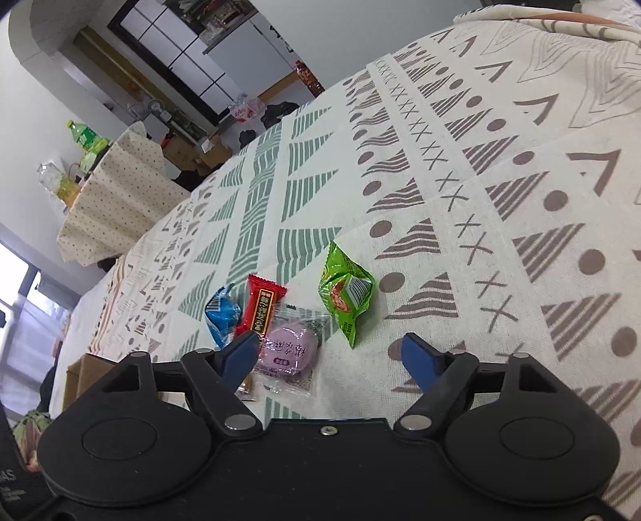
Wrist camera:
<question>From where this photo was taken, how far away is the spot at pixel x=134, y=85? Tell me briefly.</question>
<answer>Around 228.2cm.</answer>
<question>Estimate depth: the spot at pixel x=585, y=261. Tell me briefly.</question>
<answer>Close to 11.3cm.</answer>
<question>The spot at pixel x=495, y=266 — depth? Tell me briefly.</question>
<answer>Depth: 15.1cm.</answer>
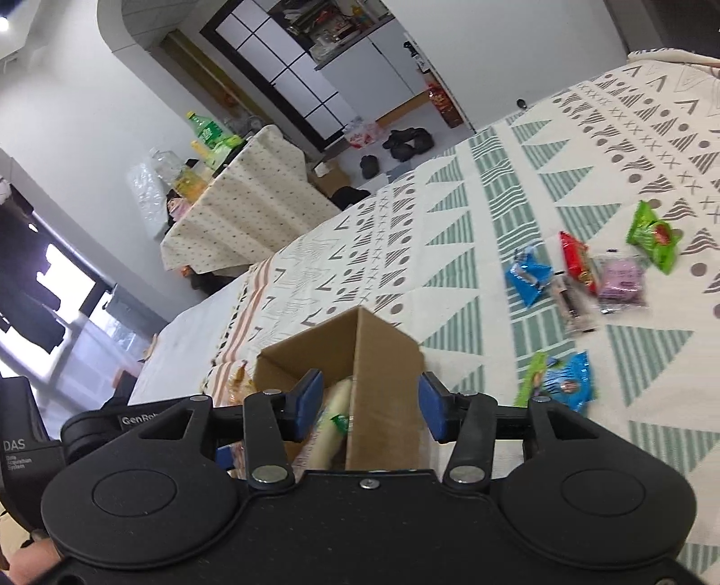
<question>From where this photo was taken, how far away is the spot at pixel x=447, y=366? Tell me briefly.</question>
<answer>Around 30.4cm.</answer>
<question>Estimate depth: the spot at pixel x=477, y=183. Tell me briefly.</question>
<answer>Close to 46.3cm.</answer>
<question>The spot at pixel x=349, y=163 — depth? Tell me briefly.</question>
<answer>Depth: 241.3cm.</answer>
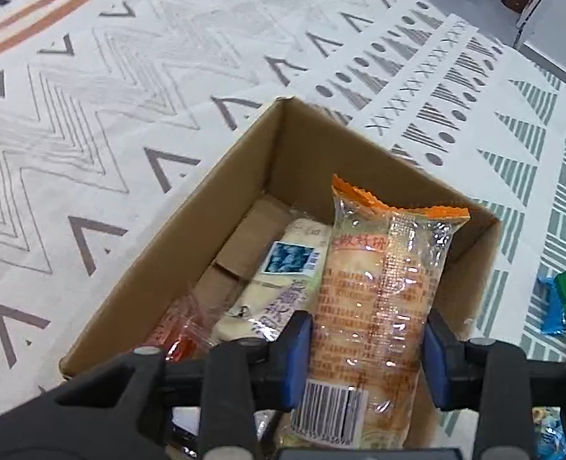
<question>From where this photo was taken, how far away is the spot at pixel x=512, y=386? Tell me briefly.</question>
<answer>Around 7.6cm.</answer>
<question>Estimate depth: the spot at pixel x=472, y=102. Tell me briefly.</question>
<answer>Close to 48.3cm.</answer>
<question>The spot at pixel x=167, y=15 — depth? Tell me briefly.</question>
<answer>Depth: 45.4cm.</answer>
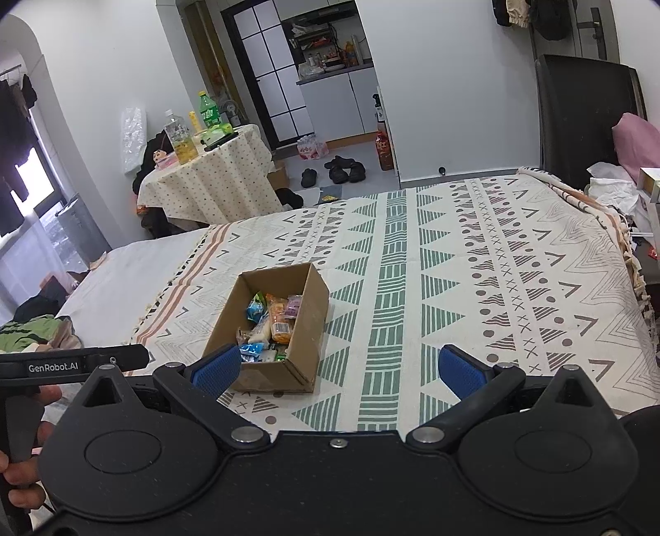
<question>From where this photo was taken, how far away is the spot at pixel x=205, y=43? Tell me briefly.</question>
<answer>Around 250.9cm.</answer>
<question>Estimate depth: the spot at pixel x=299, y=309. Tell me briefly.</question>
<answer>Close to 43.7cm.</answer>
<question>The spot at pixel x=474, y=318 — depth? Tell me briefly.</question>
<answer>Depth: 44.7cm.</answer>
